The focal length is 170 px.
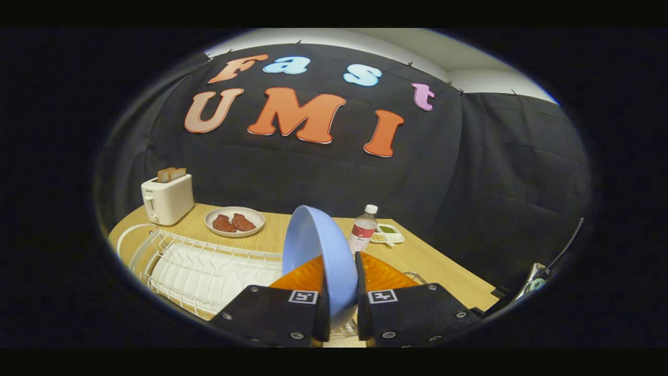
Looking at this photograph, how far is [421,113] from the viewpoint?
2.239ft

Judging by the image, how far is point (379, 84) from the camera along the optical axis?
0.593 m

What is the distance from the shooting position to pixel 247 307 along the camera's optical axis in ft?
0.171

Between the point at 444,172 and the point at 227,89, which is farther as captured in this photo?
the point at 444,172

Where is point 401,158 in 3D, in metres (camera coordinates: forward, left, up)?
(0.735, -0.296, 0.193)

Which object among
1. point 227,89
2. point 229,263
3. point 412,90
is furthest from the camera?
point 412,90

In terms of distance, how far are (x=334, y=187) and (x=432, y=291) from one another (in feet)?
2.134

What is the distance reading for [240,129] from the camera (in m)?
0.533

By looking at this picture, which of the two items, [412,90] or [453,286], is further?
[412,90]

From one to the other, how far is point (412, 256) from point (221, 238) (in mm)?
591

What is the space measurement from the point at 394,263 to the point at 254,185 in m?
0.593

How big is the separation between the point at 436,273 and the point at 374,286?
48.5cm

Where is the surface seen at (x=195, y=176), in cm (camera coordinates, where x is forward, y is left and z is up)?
(53.7, 59.5, 8.8)

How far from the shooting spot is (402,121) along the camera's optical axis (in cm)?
67.6

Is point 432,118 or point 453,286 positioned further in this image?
point 432,118

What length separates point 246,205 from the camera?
2.081ft

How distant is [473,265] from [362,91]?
3.724 ft

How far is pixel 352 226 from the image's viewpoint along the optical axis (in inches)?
26.16

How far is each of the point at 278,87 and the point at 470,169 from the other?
1.035 meters

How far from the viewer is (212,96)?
0.441 metres

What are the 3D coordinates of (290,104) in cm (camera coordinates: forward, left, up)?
(55.0, 17.7, 39.5)

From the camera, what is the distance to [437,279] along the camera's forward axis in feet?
1.240

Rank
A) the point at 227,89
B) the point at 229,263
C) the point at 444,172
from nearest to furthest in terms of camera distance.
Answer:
the point at 229,263
the point at 227,89
the point at 444,172
